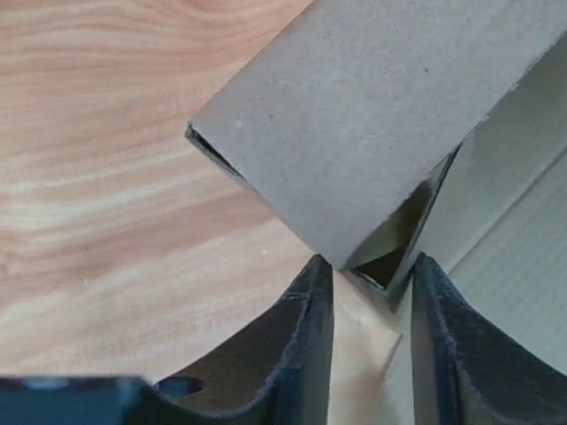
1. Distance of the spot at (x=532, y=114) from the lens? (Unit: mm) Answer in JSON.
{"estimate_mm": 209}
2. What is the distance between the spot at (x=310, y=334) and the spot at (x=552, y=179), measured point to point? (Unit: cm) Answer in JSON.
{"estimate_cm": 14.3}
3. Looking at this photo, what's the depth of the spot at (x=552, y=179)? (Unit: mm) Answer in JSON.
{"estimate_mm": 205}
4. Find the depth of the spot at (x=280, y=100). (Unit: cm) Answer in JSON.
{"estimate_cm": 12.6}
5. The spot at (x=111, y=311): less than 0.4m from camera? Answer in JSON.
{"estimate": true}
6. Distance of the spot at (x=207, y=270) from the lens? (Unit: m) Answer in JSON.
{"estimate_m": 0.220}
